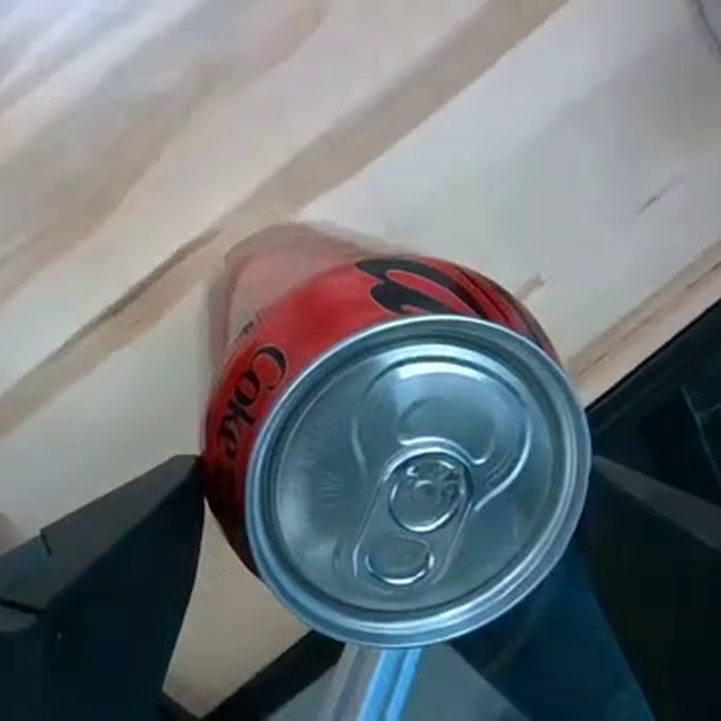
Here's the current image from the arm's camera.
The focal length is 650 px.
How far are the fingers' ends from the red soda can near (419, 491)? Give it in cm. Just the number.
1.8

